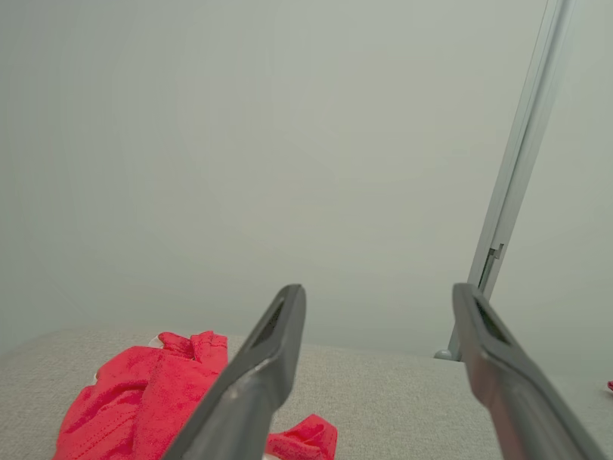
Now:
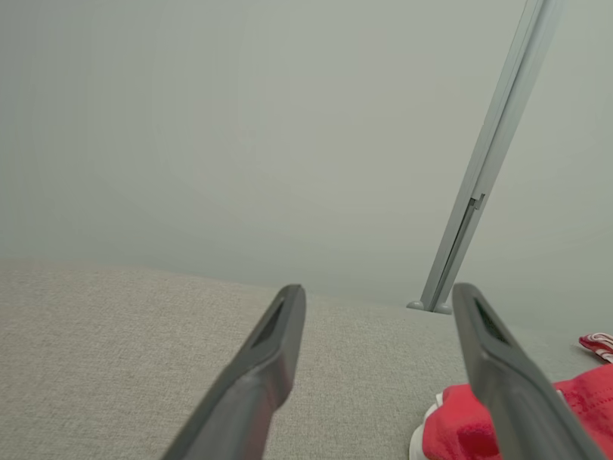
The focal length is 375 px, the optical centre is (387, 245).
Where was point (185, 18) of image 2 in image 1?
[227, 106]
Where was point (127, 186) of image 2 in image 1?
[175, 253]
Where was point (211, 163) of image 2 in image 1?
[249, 229]
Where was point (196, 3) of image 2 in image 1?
[236, 93]
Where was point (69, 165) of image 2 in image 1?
[125, 236]
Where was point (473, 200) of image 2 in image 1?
[493, 250]
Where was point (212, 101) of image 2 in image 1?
[250, 174]
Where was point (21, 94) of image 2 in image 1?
[86, 177]
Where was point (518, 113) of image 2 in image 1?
[529, 166]
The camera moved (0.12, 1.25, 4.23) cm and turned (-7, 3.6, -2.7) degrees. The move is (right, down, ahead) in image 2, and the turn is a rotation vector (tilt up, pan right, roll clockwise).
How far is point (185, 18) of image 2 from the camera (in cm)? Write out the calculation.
Match in image 1: (227, 106)
Lens distortion: too large to triangulate
Estimated depth ~ 54.4 cm
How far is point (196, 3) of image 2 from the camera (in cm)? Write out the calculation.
Match in image 1: (236, 93)
Lens distortion: too large to triangulate
Estimated depth ~ 53.9 cm
